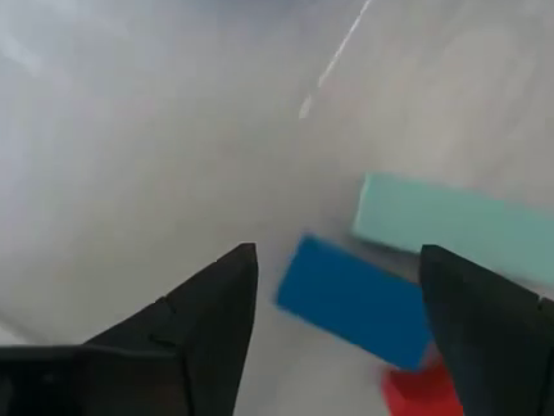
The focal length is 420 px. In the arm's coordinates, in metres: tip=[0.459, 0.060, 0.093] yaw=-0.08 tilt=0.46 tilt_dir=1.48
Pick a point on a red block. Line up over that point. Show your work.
Red block: at (427, 389)
Spot straight below the gripper: (324, 250)
Offset right in the image: about 0.045 m
Offset up in the image: about -0.061 m
Image right, in the arm's axes = (cos(yaw), sin(yaw)) = (cos(-0.08), sin(-0.08)) = (0.997, -0.080)
Image up, in the arm's axes = (-sin(yaw), cos(yaw)) = (0.080, 0.997)
Move = offset right * image right + offset up * image up = 0.045 * (0.997, -0.080) + (-0.061) * (0.080, 0.997) = (0.040, -0.064) m
New position = tip + move = (0.459, 0.060) + (0.040, -0.064) = (0.499, -0.004) m
Distance to move = sqrt(0.040^2 + (-0.064)^2) = 0.075 m
Lined up to begin with (within 0.02 m)? 0.075 >= 0.02, so no
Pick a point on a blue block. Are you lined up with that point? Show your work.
Blue block: at (353, 301)
Spot straight below the gripper: (324, 250)
Offset right in the image: about 0.012 m
Offset up in the image: about -0.022 m
Image right, in the arm's axes = (cos(yaw), sin(yaw)) = (cos(-0.08), sin(-0.08)) = (0.997, -0.080)
Image up, in the arm's axes = (-sin(yaw), cos(yaw)) = (0.080, 0.997)
Move = offset right * image right + offset up * image up = 0.012 * (0.997, -0.080) + (-0.022) * (0.080, 0.997) = (0.010, -0.023) m
New position = tip + move = (0.459, 0.060) + (0.010, -0.023) = (0.469, 0.037) m
Distance to move = sqrt(0.010^2 + (-0.023)^2) = 0.025 m
Lined up (within 0.02 m)? 0.025 >= 0.02, so no
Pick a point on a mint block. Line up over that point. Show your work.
Mint block: at (467, 226)
Spot straight below the gripper: (324, 250)
Offset right in the image: about 0.062 m
Offset up in the image: about 0.010 m
Image right, in the arm's axes = (cos(yaw), sin(yaw)) = (cos(-0.08), sin(-0.08)) = (0.997, -0.080)
Image up, in the arm's axes = (-sin(yaw), cos(yaw)) = (0.080, 0.997)
Move = offset right * image right + offset up * image up = 0.062 * (0.997, -0.080) + 0.010 * (0.080, 0.997) = (0.063, 0.005) m
New position = tip + move = (0.459, 0.060) + (0.063, 0.005) = (0.522, 0.065) m
Distance to move = sqrt(0.063^2 + 0.005^2) = 0.063 m
Lined up to begin with (within 0.02 m)? 0.063 >= 0.02, so no
